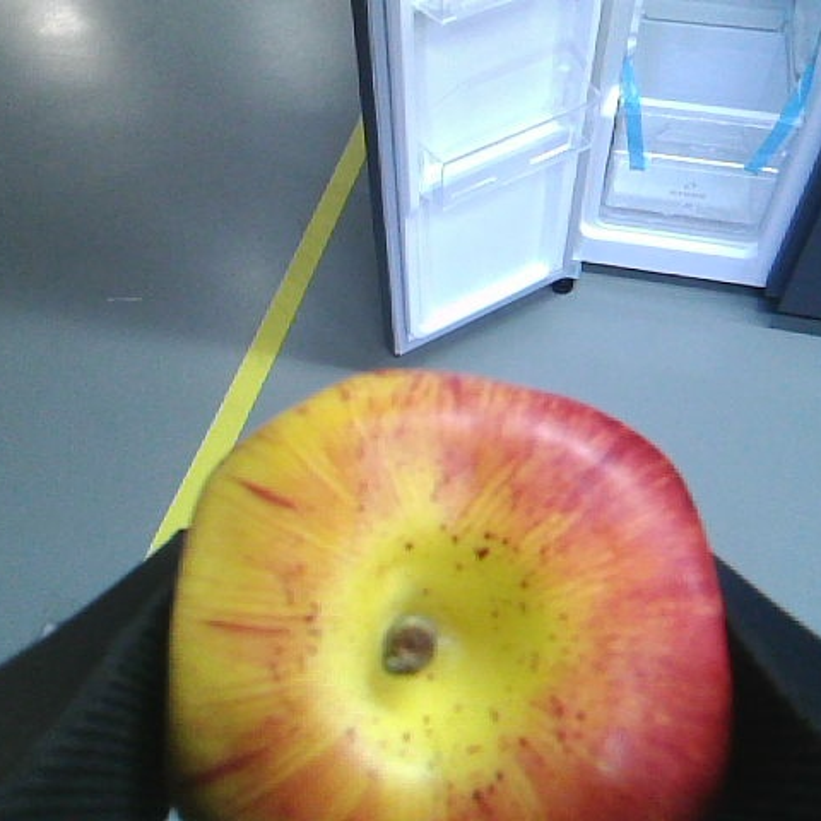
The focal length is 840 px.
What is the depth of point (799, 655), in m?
0.088
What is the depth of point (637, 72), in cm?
171.3
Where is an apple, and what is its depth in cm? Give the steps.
Location: (443, 599)
Edges: (177, 595), (720, 595)
Size in the image = 720 − 177 = 543 px
Physical size ≈ 5.9 cm
Distance from the camera = focal length × physical size ÷ size in the image = 840 × 5.9 ÷ 543 = 9.1 cm
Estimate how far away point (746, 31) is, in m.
1.601
